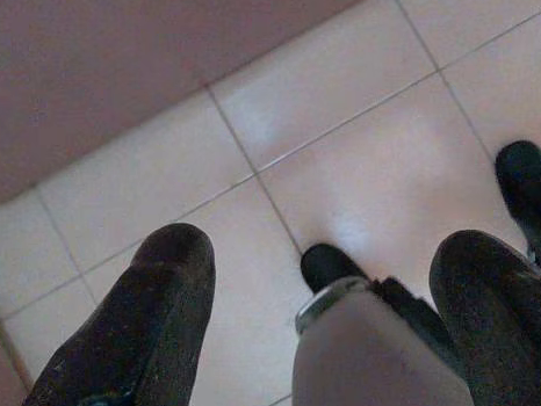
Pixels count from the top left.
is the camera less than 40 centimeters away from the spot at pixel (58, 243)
no
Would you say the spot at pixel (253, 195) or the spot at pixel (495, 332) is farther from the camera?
the spot at pixel (253, 195)
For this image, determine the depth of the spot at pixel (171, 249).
8.8 centimeters
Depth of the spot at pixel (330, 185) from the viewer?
62.8 centimeters
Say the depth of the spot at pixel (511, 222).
60.8 centimeters
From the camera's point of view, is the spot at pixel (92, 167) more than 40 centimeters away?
yes
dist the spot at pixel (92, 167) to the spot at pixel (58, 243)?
11.4 centimeters
